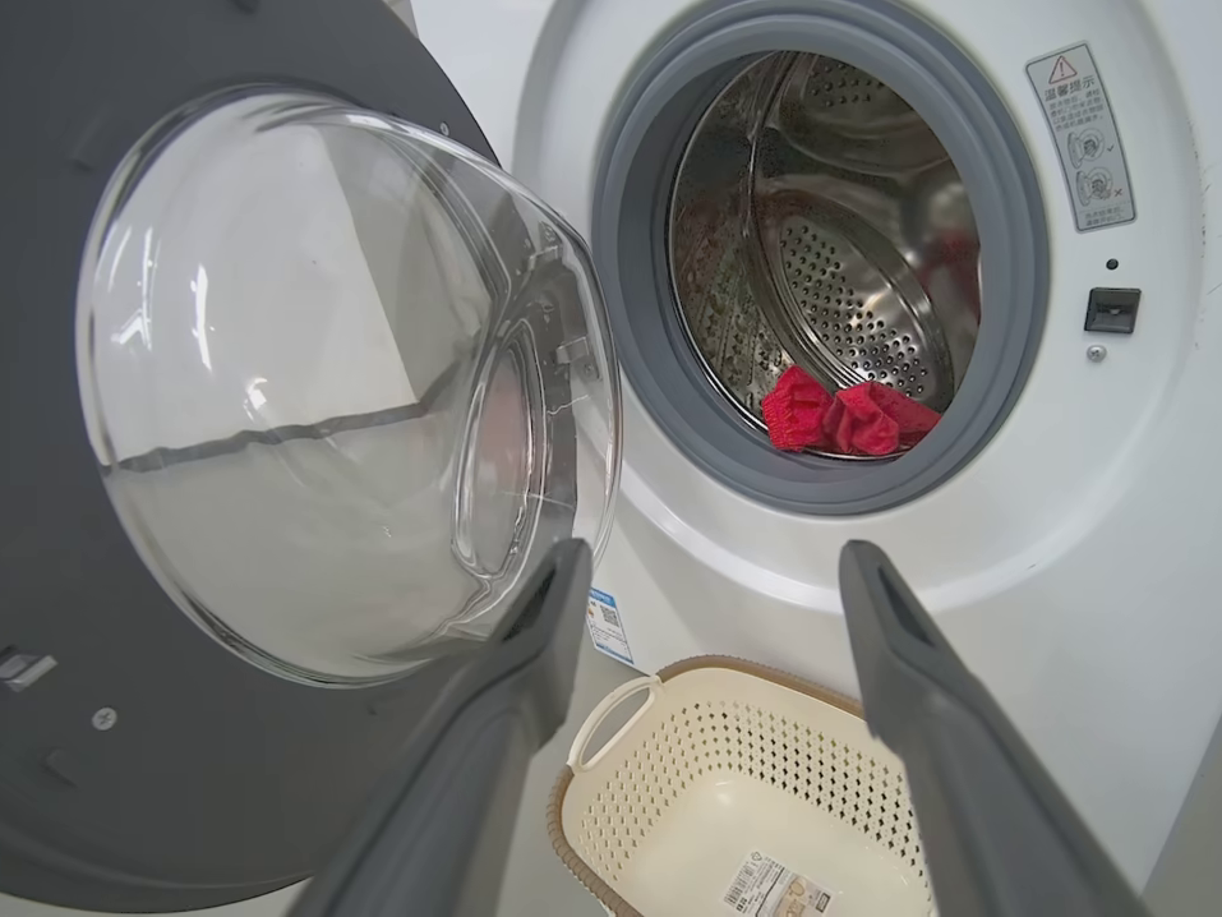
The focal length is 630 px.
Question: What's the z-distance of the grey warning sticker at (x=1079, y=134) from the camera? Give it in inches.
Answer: Roughly 11.2 in from the viewpoint.

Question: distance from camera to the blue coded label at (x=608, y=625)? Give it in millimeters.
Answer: I'd say 753 mm.

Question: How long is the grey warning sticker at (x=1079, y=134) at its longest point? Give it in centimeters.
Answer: 8.3 cm, roughly.

